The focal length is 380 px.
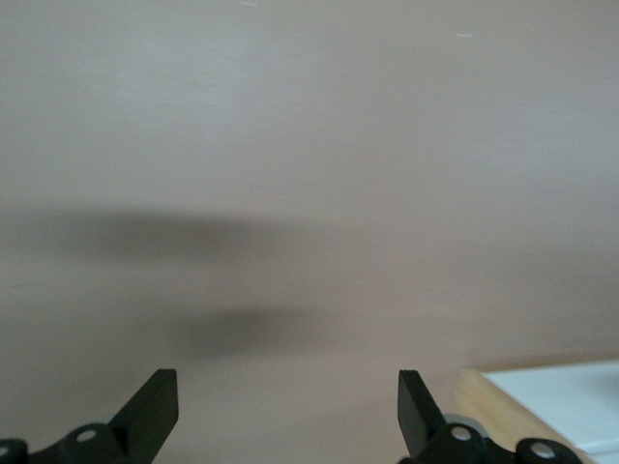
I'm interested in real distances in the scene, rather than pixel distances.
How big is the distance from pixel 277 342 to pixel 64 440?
0.20m

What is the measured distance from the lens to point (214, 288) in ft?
0.88

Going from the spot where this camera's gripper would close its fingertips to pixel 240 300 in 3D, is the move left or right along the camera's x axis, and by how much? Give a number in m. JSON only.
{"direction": "left", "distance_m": 0.043}

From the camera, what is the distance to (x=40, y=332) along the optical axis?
0.24 metres

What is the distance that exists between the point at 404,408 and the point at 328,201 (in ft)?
0.56

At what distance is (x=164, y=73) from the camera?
22.7 cm

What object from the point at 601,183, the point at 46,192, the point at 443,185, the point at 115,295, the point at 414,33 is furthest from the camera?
the point at 601,183

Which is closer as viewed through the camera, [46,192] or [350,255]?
[46,192]

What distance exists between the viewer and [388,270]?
0.31 metres

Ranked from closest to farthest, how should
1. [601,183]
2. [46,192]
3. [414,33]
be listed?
[46,192] → [414,33] → [601,183]

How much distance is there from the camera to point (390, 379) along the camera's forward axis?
13.23 inches

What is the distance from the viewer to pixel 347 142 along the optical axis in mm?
273

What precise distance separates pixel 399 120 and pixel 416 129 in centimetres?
1.6

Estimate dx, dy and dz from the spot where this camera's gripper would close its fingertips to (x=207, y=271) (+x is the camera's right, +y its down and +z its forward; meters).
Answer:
(-0.063, -0.038, 0.098)

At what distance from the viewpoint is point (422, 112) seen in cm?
28.6

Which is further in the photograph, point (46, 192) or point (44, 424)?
point (44, 424)

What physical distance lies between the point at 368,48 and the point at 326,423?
0.995ft

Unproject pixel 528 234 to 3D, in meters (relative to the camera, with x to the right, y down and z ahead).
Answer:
(0.203, -0.002, 0.350)

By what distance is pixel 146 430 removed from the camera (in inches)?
4.83

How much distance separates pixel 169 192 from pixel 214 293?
77 millimetres

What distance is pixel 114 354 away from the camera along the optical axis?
255 millimetres

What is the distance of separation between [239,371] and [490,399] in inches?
8.66

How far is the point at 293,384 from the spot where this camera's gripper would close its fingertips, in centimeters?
15.3

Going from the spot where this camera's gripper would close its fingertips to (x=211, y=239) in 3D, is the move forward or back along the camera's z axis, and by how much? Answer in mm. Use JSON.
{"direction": "forward", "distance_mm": 94}

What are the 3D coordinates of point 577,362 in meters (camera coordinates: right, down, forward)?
(0.298, 0.142, 0.417)

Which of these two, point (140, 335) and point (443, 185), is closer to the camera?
point (140, 335)

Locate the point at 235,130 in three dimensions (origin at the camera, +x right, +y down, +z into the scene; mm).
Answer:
(-51, -70, 247)
